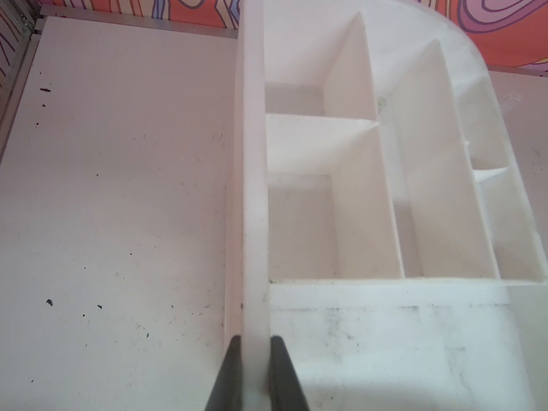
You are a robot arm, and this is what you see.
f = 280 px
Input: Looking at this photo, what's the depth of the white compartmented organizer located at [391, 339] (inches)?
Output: 5.8 inches
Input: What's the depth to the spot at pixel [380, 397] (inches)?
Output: 5.6 inches
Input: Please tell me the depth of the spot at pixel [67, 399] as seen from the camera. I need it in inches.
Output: 10.8 inches
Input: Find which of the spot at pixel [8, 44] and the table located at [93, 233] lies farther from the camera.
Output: the spot at pixel [8, 44]
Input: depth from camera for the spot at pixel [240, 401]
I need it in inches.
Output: 3.1 inches
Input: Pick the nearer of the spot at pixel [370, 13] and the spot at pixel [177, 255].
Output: the spot at pixel [370, 13]
